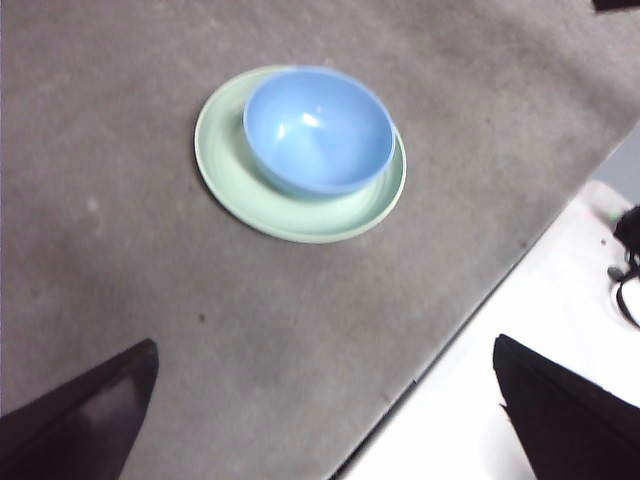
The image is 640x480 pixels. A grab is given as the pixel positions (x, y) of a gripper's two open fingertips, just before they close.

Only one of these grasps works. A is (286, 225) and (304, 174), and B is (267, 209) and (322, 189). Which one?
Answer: A

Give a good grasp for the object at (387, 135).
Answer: [[234, 120], [311, 151]]

